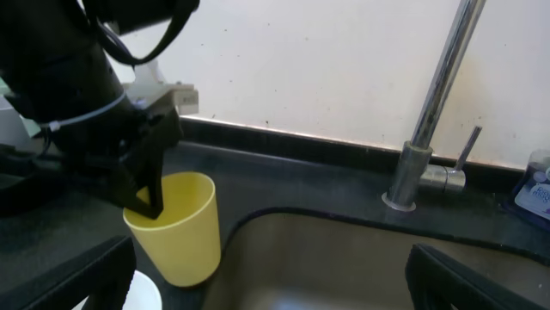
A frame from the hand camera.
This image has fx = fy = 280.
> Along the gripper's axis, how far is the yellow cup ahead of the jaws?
~81mm
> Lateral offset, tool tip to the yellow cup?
Left by 73mm
